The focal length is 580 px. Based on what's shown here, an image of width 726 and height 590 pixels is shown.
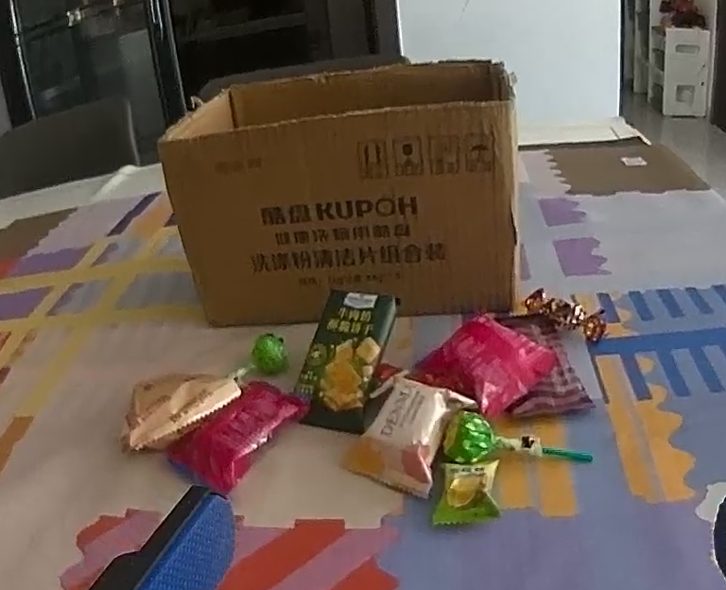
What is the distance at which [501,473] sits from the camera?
0.903ft

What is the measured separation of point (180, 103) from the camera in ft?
5.701

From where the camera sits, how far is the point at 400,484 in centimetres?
27.6

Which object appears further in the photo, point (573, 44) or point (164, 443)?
point (573, 44)

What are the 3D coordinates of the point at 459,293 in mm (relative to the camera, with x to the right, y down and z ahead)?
(65, -1, 388)

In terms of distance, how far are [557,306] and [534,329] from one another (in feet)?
0.067

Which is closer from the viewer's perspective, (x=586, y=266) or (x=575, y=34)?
(x=586, y=266)

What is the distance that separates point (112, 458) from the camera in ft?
1.085

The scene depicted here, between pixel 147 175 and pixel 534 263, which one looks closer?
pixel 534 263

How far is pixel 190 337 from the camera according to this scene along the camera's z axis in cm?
43.3

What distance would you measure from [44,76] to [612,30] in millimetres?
1867

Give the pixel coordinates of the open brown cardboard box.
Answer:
[345,205]

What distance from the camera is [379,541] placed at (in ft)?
0.833

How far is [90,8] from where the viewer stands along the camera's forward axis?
1627 mm

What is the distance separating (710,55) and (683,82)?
0.258 meters

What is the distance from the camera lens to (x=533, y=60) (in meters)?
1.421

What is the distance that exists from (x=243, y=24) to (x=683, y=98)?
281.3 centimetres

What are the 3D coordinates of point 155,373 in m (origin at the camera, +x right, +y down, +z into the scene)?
(-0.151, 0.054, 0.400)
